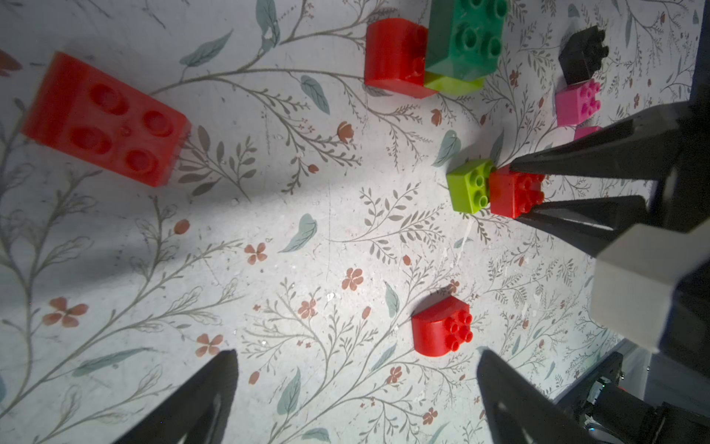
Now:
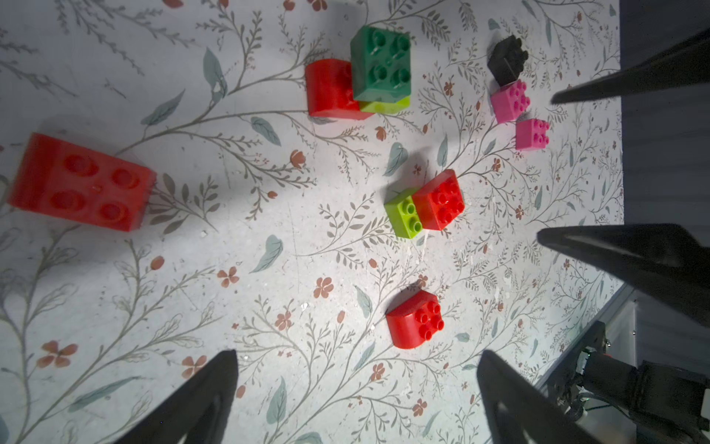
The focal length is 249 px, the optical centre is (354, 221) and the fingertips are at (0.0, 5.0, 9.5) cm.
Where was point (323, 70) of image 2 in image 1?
[388, 31]
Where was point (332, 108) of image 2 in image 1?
[392, 78]
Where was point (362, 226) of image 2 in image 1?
[402, 218]
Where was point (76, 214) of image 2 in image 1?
[99, 157]
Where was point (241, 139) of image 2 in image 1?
[287, 99]
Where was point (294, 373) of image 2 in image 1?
[310, 365]
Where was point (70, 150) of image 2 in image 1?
[98, 79]
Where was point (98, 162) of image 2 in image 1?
[129, 99]
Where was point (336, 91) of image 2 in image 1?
[400, 59]
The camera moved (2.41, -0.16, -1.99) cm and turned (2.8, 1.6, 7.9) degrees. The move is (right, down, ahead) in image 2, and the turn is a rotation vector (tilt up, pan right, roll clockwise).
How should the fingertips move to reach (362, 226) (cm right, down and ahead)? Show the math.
In image 1: (402, 218)
Lens distortion: small
Corrected for the turn = (402, 218) rotated by (-2.8, -1.6, -7.9) degrees = (395, 224)
Parallax in x = 395 - 362 = 33 px
Pixels from centre = 395 - 354 = 41 px
Depth = (focal length · move right - pixels from centre · move ahead) / parallax = (249 · 2.41 - 41 · (-1.99)) / 33 = (600.09 - (-81.59)) / 33 = 681.68 / 33 = 20.7 cm
Right of the camera = (x - centre x) · depth / focal length = (362 - 354) · 20.7 / 249 = 0.7 cm
Down from the camera = (y - centre y) · depth / focal length = (226 - 221) · 20.7 / 249 = 0.4 cm
Offset = (right, down, depth) - fingertips = (0.7, 0.4, 20.7) - (0.0, 5.0, 9.5) = (0.7, -4.6, 11.2) cm
Between the fingers? no
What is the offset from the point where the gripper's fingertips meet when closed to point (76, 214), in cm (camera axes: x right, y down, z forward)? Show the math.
In image 1: (99, 157)
Lens distortion: small
Corrected for the turn = (99, 157) rotated by (-2.8, -1.6, -7.9) degrees = (81, 205)
Parallax in y = 205 - 214 = -9 px, too small to triangulate
Depth by eye ≈ 11.3 cm
Right of the camera = (x - centre x) · depth / focal length = (76 - 354) · 11.3 / 249 = -12.6 cm
Down from the camera = (y - centre y) · depth / focal length = (214 - 221) · 11.3 / 249 = -0.3 cm
Offset = (right, down, depth) - fingertips = (-12.6, -0.3, 11.3) - (0.0, 5.0, 9.5) = (-12.6, -5.3, 1.8) cm
Between the fingers? no
